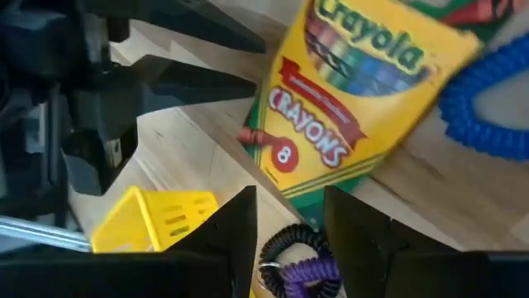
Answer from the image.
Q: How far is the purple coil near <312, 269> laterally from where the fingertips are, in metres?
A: 0.010 metres to the right, more or less.
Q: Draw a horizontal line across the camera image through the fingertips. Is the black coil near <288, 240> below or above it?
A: In the camera image, the black coil near <288, 240> is below the fingertips.
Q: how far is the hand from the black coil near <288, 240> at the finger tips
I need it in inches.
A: About 2.0 inches.
